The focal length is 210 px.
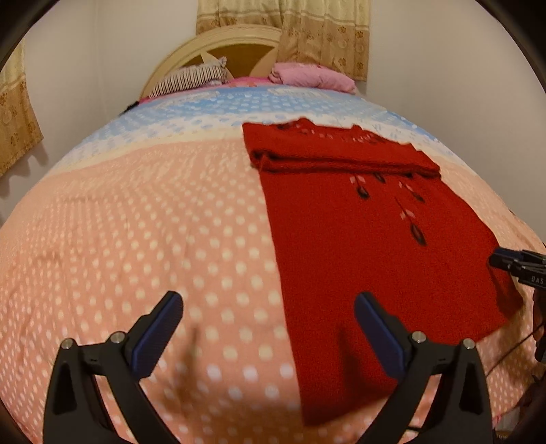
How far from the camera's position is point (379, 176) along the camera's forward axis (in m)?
0.277

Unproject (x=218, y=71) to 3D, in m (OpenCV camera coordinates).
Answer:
(-0.354, -1.210, 1.184)

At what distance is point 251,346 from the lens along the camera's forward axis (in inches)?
5.09

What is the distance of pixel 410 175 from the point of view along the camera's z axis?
289 millimetres

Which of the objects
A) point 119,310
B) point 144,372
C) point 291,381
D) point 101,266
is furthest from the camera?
point 101,266

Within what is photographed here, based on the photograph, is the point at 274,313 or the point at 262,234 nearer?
the point at 274,313

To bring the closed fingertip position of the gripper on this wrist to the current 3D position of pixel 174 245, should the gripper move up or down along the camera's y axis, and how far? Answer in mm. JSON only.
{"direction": "up", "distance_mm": 23}

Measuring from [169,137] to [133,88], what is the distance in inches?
69.75

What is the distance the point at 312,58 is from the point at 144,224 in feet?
6.080

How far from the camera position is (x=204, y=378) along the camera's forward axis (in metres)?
0.114

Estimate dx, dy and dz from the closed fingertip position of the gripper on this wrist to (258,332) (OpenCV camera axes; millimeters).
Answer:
(-6, 35, 6)

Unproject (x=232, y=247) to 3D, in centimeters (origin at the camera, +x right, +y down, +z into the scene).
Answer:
(-3.1, 1.3, 18.9)

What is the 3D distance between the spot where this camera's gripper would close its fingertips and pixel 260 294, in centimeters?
2.9

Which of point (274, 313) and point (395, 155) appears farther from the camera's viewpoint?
point (395, 155)

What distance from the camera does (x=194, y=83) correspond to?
1.160 m

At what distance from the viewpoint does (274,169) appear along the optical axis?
0.267 meters

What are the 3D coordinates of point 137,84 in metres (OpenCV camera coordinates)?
(-1.195, -1.381, 1.287)

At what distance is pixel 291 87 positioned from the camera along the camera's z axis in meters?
1.023

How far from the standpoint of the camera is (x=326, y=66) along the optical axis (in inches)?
50.79

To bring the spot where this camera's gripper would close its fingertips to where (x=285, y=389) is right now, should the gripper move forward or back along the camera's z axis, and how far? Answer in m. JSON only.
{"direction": "back", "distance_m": 0.021}

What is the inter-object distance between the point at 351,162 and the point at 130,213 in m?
0.317

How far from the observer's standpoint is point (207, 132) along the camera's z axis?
41.7 centimetres

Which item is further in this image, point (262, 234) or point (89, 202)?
point (89, 202)

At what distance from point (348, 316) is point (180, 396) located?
0.441 feet

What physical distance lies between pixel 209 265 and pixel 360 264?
0.131m

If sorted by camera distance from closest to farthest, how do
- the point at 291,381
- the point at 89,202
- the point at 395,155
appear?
the point at 291,381 → the point at 89,202 → the point at 395,155

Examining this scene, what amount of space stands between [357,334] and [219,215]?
0.571 ft
